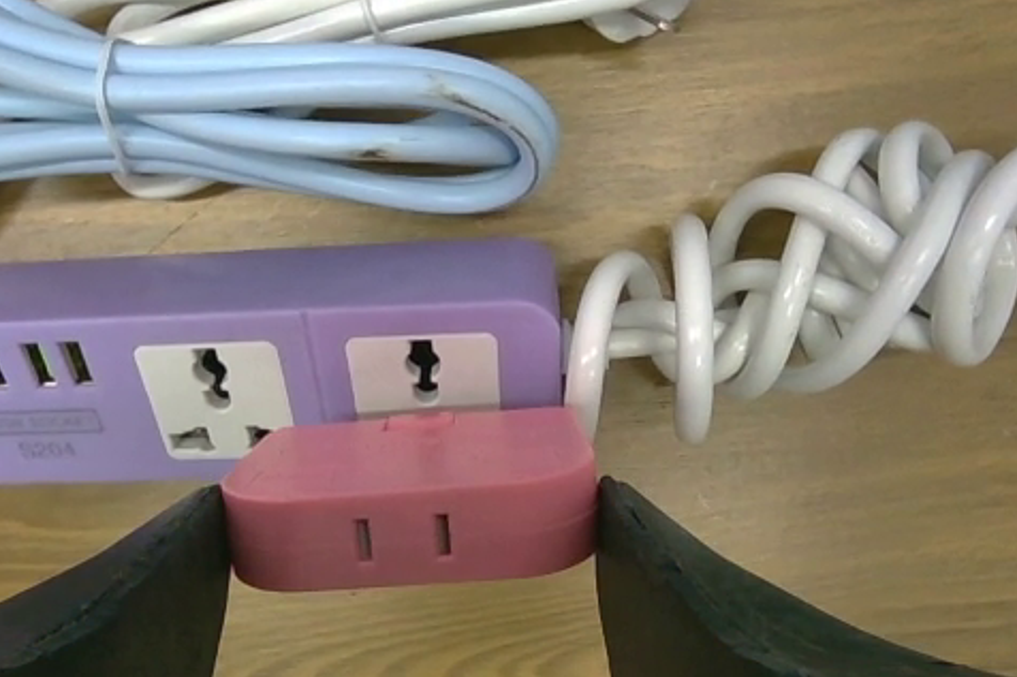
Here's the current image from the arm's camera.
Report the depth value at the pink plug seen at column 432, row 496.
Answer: 135 millimeters
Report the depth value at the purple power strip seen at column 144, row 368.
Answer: 194 millimeters
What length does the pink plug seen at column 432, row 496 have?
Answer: 60 millimeters
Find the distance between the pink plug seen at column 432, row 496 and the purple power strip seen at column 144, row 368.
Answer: 92 millimeters
